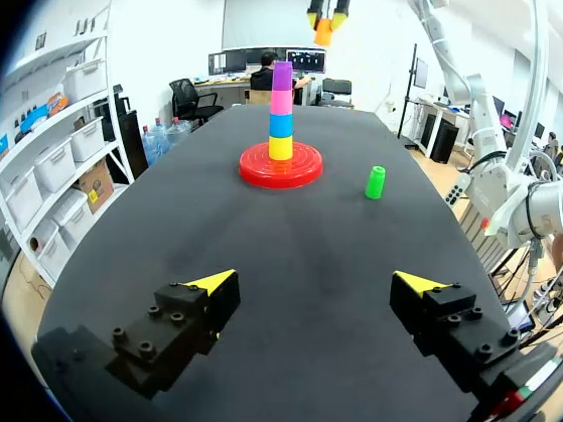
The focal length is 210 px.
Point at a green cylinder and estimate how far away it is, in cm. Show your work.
Position in the image: (377, 177)
Endpoints: (371, 199), (379, 166)
Apparent size = √((379 − 371)² + (199 − 166)²) = 34 px
Physical size ≈ 5.9 cm
Depth = focal length × physical size / apparent size = 210 × 5.9 / 34 = 36.4 cm
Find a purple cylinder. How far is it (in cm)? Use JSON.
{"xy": [282, 74], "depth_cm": 32.0}
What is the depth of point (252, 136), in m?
0.578
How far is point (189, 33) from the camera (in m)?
1.990
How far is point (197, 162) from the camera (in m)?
0.433
